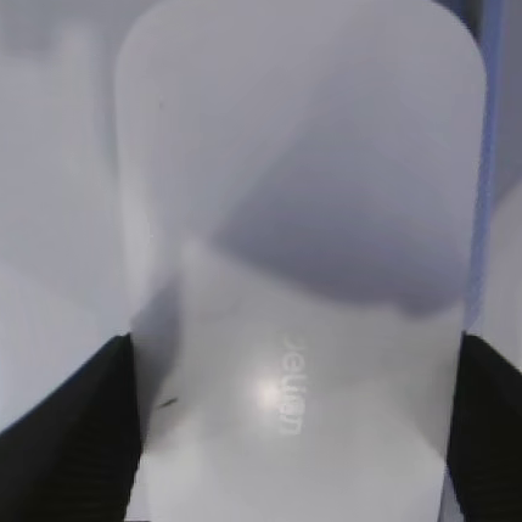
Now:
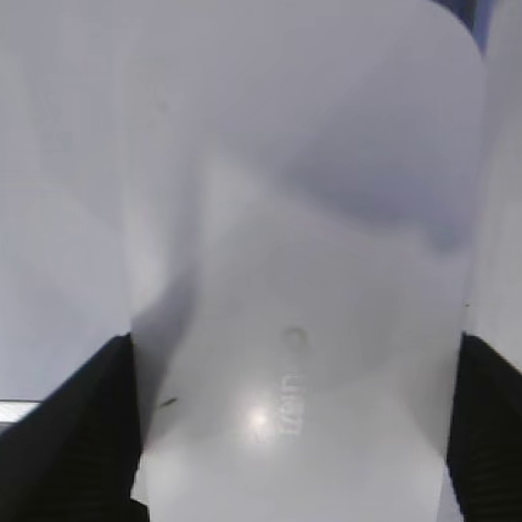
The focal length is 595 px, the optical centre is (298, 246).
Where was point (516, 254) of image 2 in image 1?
out of view
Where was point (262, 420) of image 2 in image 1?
moved
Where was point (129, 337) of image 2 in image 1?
on the gripper
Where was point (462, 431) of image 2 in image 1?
on the gripper
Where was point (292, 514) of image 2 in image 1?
out of view
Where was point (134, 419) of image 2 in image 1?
on the gripper
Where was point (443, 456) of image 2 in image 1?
on the gripper
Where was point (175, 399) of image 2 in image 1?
moved
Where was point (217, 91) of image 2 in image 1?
out of view
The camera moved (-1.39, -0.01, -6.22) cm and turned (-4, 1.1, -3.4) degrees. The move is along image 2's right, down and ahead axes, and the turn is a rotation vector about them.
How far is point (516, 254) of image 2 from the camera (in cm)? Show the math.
In image 1: out of view, so can't triangulate
Depth ≈ 21.6 cm
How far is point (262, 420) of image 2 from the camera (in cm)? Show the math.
In image 1: it moved, so can't triangulate
Depth ≈ 11.7 cm
